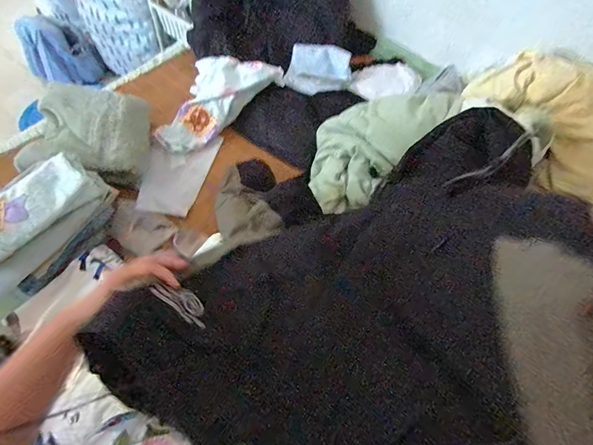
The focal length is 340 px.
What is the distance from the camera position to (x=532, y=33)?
0.980 metres

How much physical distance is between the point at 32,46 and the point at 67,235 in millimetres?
1339

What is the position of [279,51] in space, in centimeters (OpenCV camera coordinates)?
(-6.5, -62.6, 124.5)

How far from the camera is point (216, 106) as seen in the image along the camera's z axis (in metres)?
0.962

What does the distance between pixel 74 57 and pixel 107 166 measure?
3.480 feet

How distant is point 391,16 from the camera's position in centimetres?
117.7

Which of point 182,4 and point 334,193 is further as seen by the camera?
point 182,4

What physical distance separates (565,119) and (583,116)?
3.4 cm

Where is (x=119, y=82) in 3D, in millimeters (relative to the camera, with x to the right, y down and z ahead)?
(-577, -453, 1090)

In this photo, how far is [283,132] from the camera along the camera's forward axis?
3.300 feet

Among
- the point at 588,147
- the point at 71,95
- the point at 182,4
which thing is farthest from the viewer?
the point at 182,4

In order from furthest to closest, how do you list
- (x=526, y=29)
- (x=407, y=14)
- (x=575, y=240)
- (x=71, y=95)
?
(x=407, y=14) → (x=526, y=29) → (x=71, y=95) → (x=575, y=240)

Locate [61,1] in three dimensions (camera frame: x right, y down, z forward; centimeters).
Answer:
(-122.8, -115.0, 174.1)

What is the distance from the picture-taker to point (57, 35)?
1.480m

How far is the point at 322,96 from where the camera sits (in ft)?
3.415

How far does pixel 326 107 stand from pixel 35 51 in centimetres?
141.2

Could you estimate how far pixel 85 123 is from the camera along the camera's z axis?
84.5 cm

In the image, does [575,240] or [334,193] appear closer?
[575,240]

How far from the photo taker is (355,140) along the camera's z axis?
0.806 meters

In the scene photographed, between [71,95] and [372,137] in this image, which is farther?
[71,95]

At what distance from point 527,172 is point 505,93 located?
36.7cm

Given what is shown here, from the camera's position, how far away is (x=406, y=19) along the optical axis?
116.4 centimetres

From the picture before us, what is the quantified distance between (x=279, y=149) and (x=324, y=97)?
0.216 metres
